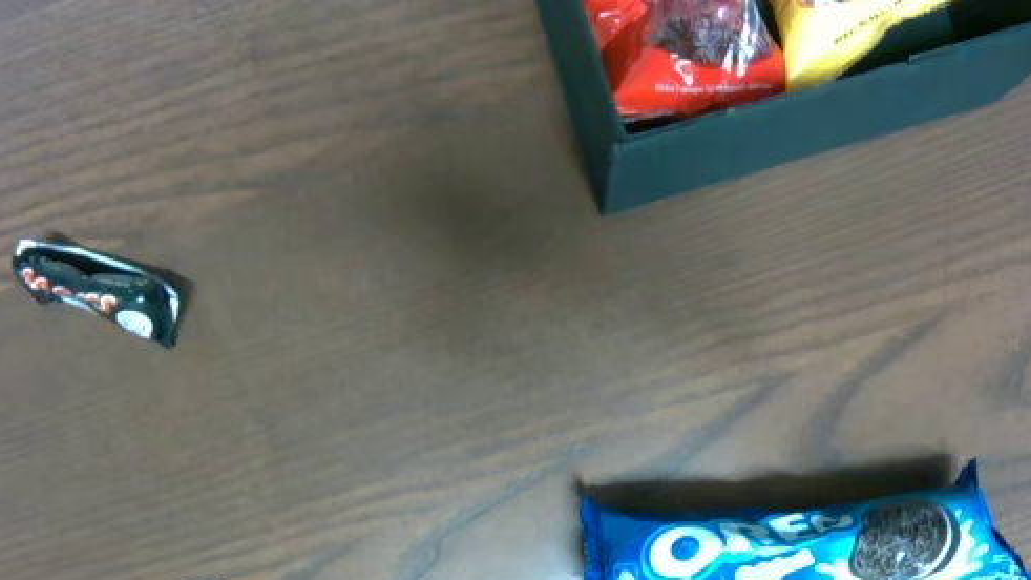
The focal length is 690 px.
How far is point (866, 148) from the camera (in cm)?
33.4
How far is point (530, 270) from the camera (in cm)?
33.4
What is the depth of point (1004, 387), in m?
0.320
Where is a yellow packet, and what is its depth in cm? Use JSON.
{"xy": [824, 45], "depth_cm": 28.7}
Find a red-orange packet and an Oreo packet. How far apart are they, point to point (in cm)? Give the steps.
Red-orange packet: pixel (693, 61), depth ≈ 28.2 cm
Oreo packet: pixel (740, 564), depth ≈ 27.7 cm
Gap across the image ≈ 20.7 cm
Depth gap = 28.2 - 27.7 = 0.5 cm
Distance = √(gap across the image² + depth gap²) = √(20.7² + 0.5²) = 20.7 cm
